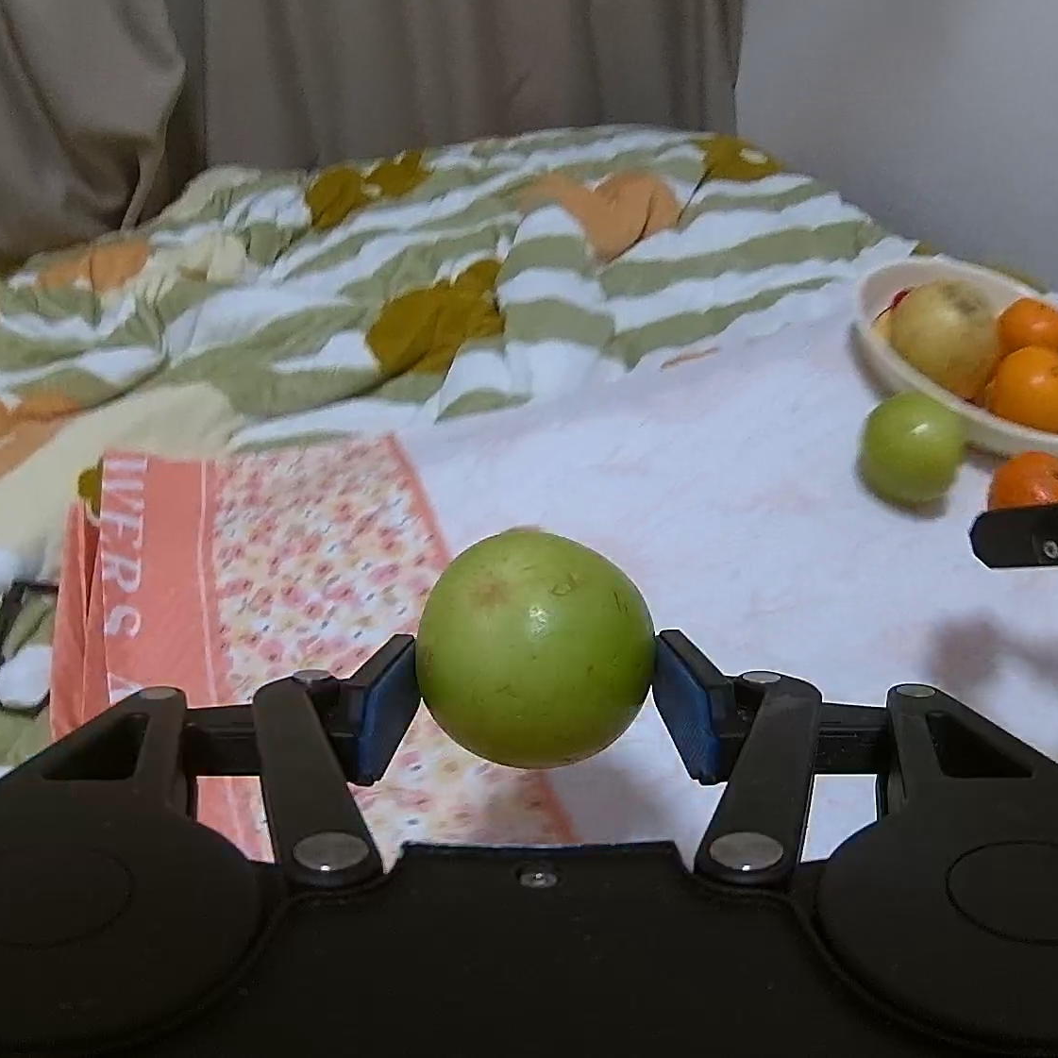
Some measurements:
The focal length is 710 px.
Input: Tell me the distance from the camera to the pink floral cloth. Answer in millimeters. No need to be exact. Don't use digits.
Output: three hundred five millimetres
